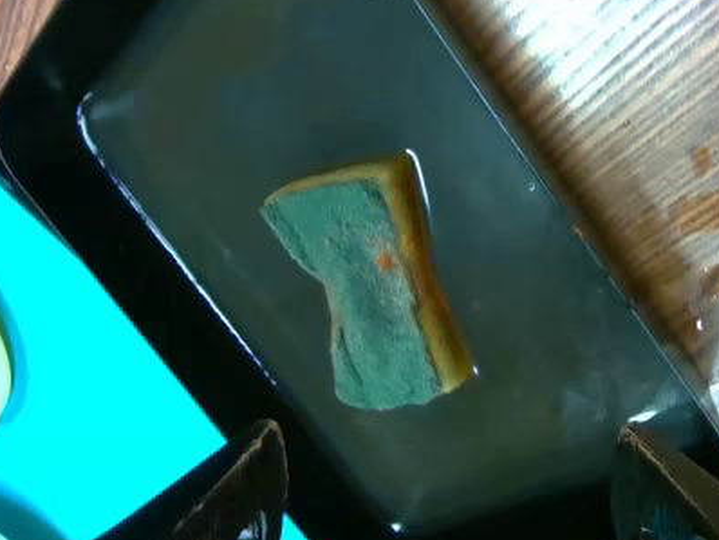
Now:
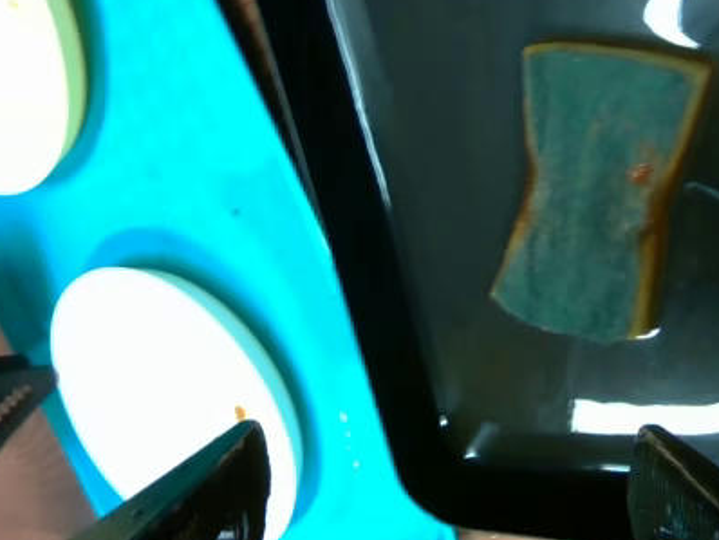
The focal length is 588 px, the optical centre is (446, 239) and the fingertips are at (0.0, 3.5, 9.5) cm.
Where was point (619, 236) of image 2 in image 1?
[398, 313]
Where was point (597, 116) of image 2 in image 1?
[326, 233]
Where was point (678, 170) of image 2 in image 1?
[419, 245]
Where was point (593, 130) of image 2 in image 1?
[327, 245]
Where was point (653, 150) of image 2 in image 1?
[381, 242]
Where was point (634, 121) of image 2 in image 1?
[354, 226]
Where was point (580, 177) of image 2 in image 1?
[338, 283]
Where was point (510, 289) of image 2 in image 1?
[342, 386]
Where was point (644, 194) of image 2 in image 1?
[398, 273]
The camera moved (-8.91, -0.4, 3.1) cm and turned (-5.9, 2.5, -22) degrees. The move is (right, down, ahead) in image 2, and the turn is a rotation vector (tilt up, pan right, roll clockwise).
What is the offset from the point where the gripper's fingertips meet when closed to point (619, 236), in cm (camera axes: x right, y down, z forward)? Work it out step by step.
Match in image 1: (398, 313)
Lens distortion: small
Corrected for the turn = (398, 313) rotated by (5.9, -2.5, 22) degrees = (360, 226)
Shift in x = 360 − 619 = -259 px
Pixels from centre = 360 − 446 = -86 px
Depth = (focal length × move right − pixels from centre × move ahead) / shift = (588 × (-8.91) − (-86) × 3.1) / (-259) = (-5239.08 − (-266.6)) / (-259) = -4972.48 / (-259) = 19.2 cm
Right of the camera = (x − centre x) × depth / focal length = (619 − 446) × 19.2 / 588 = 5.6 cm
Down from the camera = (y − centre y) × depth / focal length = (236 − 239) × 19.2 / 588 = -0.1 cm
From the fingertips = (right, down, depth) − fingertips = (5.6, -0.1, 19.2) − (0.0, 3.5, 9.5) = (5.6, -3.6, 9.7) cm
Is that point where the fingertips would close? no
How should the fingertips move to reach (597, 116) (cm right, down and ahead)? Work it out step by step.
Match in image 1: (326, 233)
Lens distortion: small
Corrected for the turn = (326, 233) rotated by (5.9, -2.5, 22) degrees = (321, 123)
Shift in x = 321 − 597 = -276 px
Pixels from centre = 321 − 446 = -125 px
Depth = (focal length × move right − pixels from centre × move ahead) / shift = (588 × (-8.91) − (-125) × 3.1) / (-276) = (-5239.08 − (-387.5)) / (-276) = -4851.58 / (-276) = 17.6 cm
Right of the camera = (x − centre x) × depth / focal length = (597 − 446) × 17.6 / 588 = 4.5 cm
Down from the camera = (y − centre y) × depth / focal length = (116 − 239) × 17.6 / 588 = -3.7 cm
From the fingertips = (right, down, depth) − fingertips = (4.5, -3.7, 17.6) − (0.0, 3.5, 9.5) = (4.5, -7.2, 8.1) cm
Is that point where the fingertips would close? no
